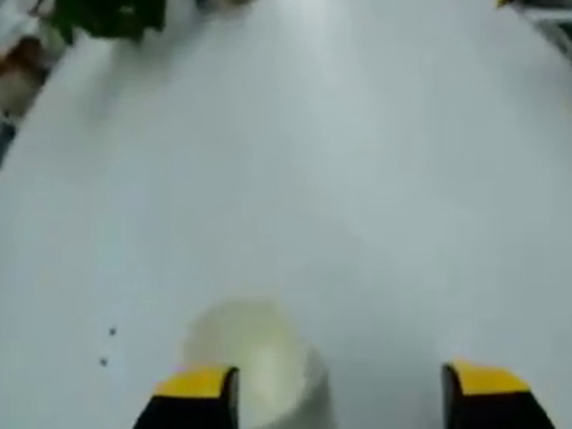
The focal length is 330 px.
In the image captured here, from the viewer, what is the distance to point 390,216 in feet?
0.834

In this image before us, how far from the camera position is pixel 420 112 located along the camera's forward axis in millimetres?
297

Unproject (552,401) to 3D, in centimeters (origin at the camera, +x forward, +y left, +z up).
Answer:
(14.5, -18.1, -13.2)

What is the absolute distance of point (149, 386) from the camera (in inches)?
9.70

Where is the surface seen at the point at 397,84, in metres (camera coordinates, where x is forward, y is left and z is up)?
(0.324, -0.116, 0.142)

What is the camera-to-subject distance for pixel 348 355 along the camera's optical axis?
214 mm

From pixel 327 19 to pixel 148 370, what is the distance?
0.501 meters

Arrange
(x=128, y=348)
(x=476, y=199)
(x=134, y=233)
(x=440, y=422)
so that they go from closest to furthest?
(x=440, y=422) → (x=476, y=199) → (x=128, y=348) → (x=134, y=233)

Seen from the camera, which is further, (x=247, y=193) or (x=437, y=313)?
(x=247, y=193)

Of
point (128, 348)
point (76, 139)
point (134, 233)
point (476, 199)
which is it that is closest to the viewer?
point (476, 199)

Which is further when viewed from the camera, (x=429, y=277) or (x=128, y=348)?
(x=128, y=348)

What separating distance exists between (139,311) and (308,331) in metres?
0.168

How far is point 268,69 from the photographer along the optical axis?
40.4cm

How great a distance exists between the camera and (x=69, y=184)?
0.440 meters

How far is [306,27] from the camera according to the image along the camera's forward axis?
43.7cm

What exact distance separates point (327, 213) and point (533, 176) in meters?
0.189

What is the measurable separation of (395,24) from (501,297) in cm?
37.9

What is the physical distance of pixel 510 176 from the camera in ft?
0.774

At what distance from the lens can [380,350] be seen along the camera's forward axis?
0.209 meters

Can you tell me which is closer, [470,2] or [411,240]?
[411,240]

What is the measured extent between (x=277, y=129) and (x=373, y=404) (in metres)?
0.272

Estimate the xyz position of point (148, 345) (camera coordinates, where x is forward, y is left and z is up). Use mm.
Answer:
(266, 129, -116)

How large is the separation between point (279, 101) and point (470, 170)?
0.219 metres
